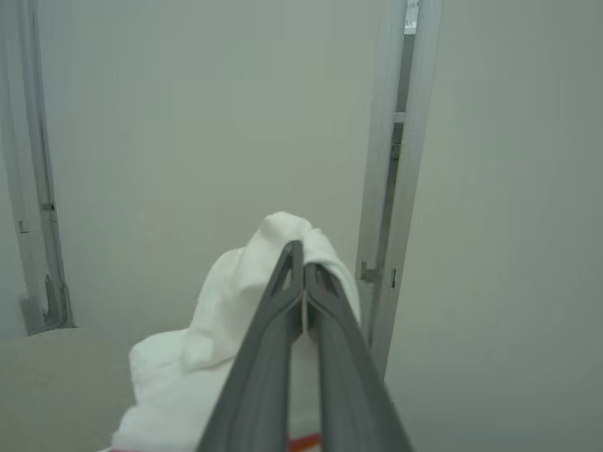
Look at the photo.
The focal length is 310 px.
**Question:** Taking the point at [565, 265] as the reference, how far behind it is the point at [168, 157] in depth in centimetres? Round it.
**Answer:** 28

**Question:** What's the range from the camera to the point at [223, 163] in centimetres? Round it.
**Answer:** 65

**Question:** Which object has the greater depth, the point at [245, 194] or the point at [398, 223]?
**Answer:** point at [245, 194]

**Question:** Guess how far the point at [548, 201] is from the lens. Answer in centimetres. Round it.
**Answer:** 43

**Question:** distance camera the point at [551, 164]
Answer in centimetres. Round it.
**Answer:** 42

